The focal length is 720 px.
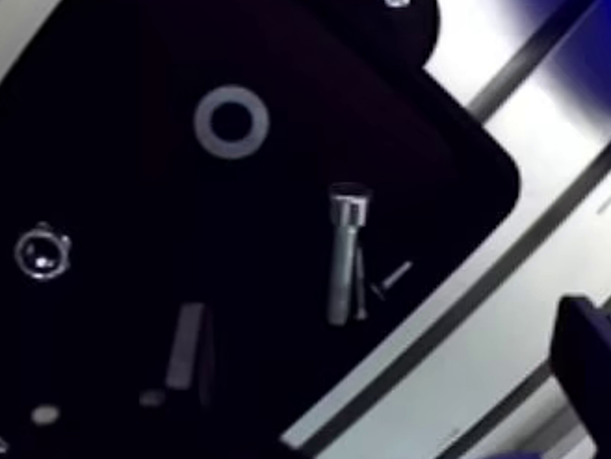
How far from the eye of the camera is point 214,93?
0.713 ft

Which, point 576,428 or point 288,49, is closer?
point 288,49

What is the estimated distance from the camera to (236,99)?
21.9cm

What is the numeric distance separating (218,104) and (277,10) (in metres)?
0.035

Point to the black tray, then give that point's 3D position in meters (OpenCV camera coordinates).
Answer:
(130,69), at (-0.054, -0.050, 0.213)

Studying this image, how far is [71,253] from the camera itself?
230mm

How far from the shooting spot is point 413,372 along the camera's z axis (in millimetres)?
269

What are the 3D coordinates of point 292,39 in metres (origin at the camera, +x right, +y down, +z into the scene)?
(-0.004, -0.058, 0.214)

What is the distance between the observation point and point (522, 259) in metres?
0.257

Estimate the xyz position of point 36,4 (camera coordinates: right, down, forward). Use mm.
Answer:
(-85, -72, 209)

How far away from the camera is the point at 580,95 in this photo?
0.234 m

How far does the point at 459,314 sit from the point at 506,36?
4.12 inches

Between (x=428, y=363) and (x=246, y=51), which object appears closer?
(x=246, y=51)

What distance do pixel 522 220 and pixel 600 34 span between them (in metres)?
0.072

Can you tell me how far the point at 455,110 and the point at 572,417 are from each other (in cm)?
14.8

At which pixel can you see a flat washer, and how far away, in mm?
[229,119], 222 mm

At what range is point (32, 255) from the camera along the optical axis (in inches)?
8.95

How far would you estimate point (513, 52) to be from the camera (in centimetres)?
22.7

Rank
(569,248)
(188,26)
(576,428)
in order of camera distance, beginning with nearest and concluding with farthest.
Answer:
(188,26)
(569,248)
(576,428)
